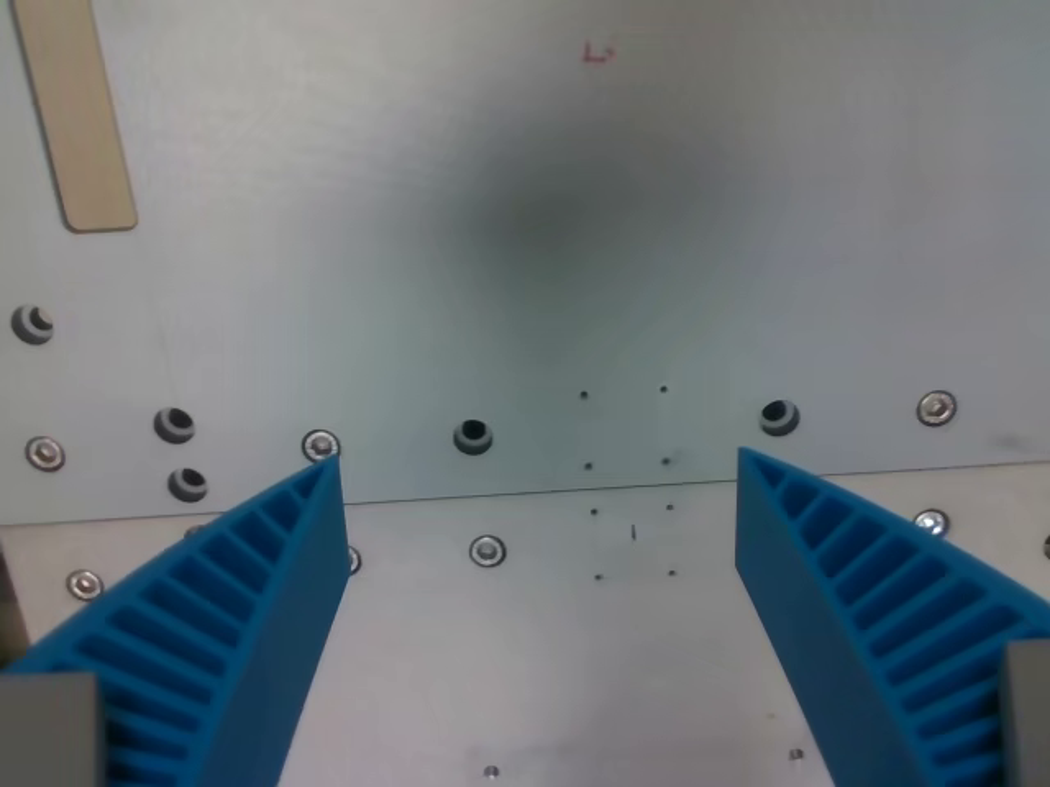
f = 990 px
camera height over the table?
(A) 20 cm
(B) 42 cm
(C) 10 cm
(B) 42 cm

